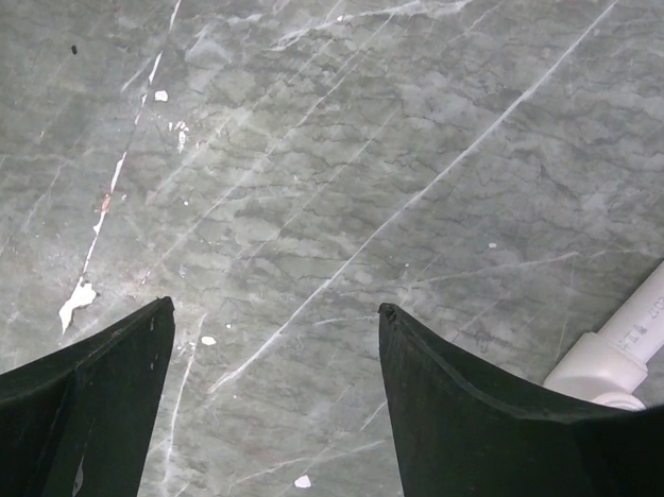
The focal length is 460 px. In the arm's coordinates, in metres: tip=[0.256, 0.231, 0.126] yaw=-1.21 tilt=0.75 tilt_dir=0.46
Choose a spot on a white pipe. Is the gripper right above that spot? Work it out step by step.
White pipe: pixel (599, 372)
Where the gripper would land: (300, 261)
Offset right in the image ≈ 0.155 m
Offset up in the image ≈ -0.052 m
Image right, in the arm's axes = (cos(yaw), sin(yaw)) = (cos(-1.21), sin(-1.21)) = (0.353, -0.936)
Image up, in the arm's axes = (-sin(yaw), cos(yaw)) = (0.936, 0.353)
Move = offset right * image right + offset up * image up = 0.155 * (0.353, -0.936) + (-0.052) * (0.936, 0.353) = (0.006, -0.163) m
New position = tip + move = (0.256, 0.231) + (0.006, -0.163) = (0.262, 0.068) m
Distance to move = sqrt(0.006^2 + (-0.163)^2) = 0.163 m
Lined up (within 0.02 m)? 0.163 >= 0.02, so no
